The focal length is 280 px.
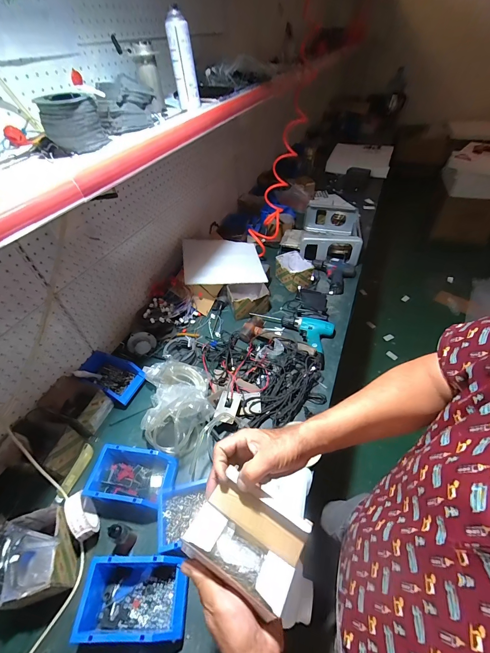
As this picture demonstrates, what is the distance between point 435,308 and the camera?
213.6cm

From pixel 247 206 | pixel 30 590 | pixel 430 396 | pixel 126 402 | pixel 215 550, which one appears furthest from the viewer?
pixel 247 206

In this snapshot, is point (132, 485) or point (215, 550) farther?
point (132, 485)

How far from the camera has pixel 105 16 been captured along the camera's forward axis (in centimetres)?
62.5

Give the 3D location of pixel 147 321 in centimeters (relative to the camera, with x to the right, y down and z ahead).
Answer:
(-34.7, -1.8, 100.7)

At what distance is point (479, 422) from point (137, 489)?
0.712 m

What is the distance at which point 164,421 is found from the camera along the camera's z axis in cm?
67.6

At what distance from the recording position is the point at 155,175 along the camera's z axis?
0.970 meters

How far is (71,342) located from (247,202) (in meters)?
1.170

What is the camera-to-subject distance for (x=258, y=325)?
102.9cm

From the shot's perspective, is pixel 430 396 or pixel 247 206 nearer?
pixel 430 396

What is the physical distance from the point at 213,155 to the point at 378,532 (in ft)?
6.141

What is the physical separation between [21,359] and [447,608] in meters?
0.871

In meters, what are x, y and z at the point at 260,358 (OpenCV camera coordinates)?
(0.049, 0.102, 0.900)

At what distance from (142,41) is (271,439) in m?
0.881

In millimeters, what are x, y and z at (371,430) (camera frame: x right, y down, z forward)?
(180, 148, 402)

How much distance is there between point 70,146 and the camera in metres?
0.483

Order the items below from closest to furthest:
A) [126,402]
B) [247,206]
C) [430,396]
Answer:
[430,396]
[126,402]
[247,206]

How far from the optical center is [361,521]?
0.363 meters

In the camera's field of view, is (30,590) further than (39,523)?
No

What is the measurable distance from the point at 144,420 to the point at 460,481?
2.357 ft

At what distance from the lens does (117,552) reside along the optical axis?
1.952 feet

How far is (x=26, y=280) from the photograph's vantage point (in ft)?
2.196
